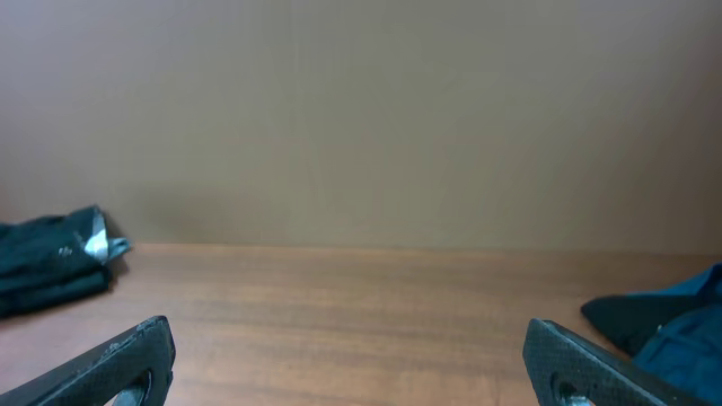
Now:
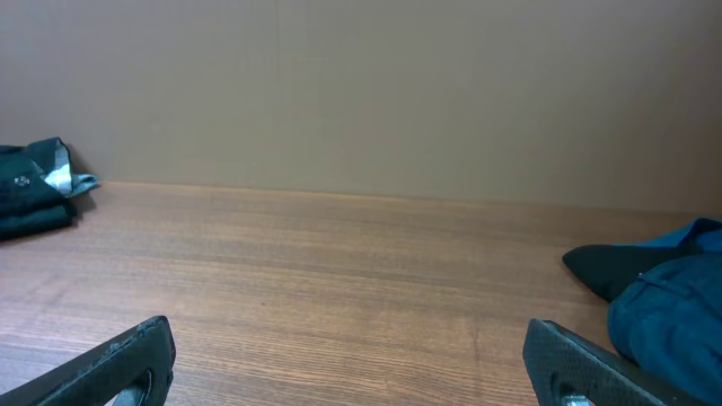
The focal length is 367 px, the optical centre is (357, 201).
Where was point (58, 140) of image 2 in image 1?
[95, 207]
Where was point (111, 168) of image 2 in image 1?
[142, 230]
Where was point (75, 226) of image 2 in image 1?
[110, 291]
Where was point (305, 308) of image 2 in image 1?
[329, 371]
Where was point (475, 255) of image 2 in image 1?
[493, 309]
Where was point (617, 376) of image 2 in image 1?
on the gripper
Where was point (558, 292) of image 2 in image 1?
hidden
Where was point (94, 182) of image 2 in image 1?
[127, 245]
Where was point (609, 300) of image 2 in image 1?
[631, 355]
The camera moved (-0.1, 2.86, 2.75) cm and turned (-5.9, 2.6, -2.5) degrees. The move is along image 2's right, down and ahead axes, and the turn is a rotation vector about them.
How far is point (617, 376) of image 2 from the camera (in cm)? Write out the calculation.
Match in image 1: it moves with the camera, so can't triangulate
Estimated depth ≈ 6.5 cm
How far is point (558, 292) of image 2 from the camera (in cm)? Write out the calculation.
Match in image 1: hidden, so can't triangulate
Estimated depth ≈ 39.4 cm
